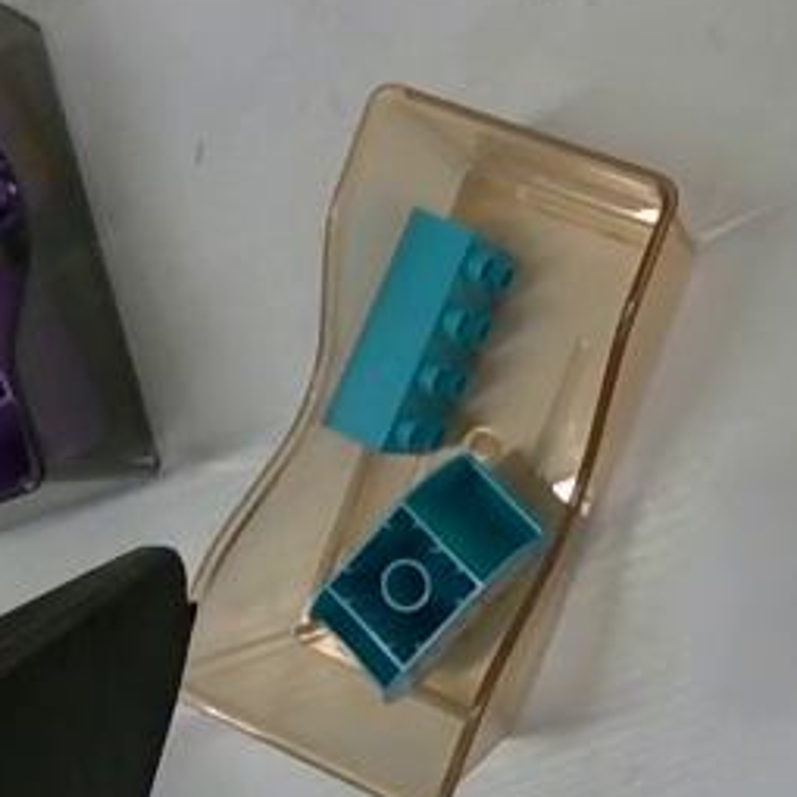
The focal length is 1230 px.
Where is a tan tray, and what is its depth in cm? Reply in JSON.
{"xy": [586, 220], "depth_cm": 34.6}
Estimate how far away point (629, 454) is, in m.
0.343
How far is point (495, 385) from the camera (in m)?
0.351
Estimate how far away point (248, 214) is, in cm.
37.2
